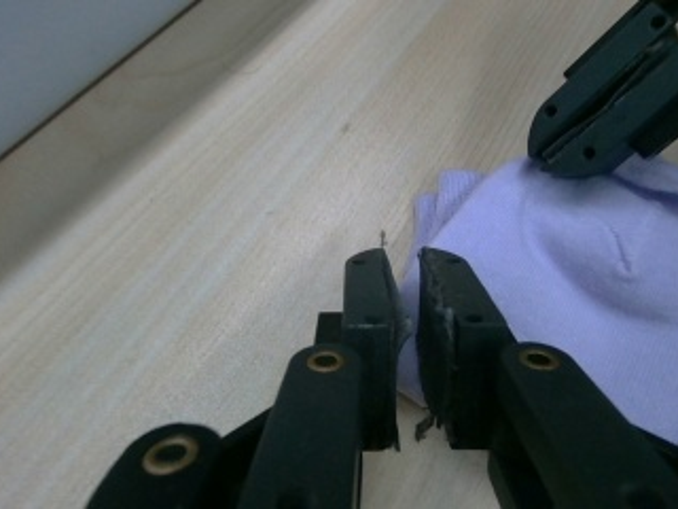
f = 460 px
The 3D distance between the cloth at (617,287) and the spot at pixel (649,113) comes to 1.7 in.
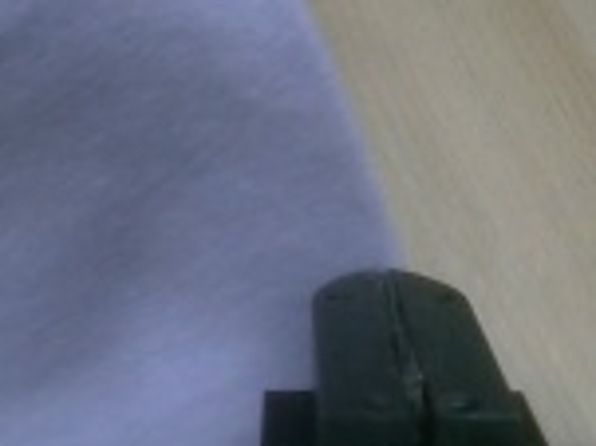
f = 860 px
The 3D distance between the spot at pixel (538,223) and the spot at pixel (444,29) comes to 1.6 in.
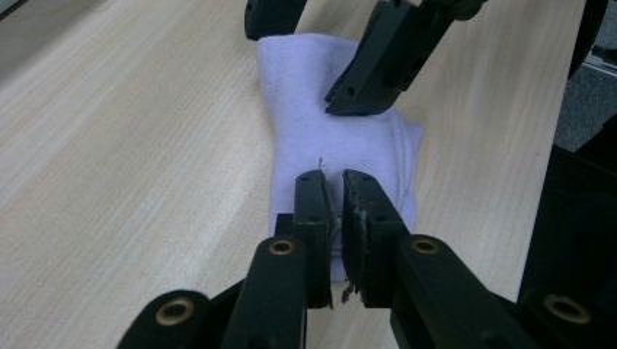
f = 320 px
The 3D distance between the spot at pixel (291,79) and the cloth at (342,137) comes to 1.1 in.
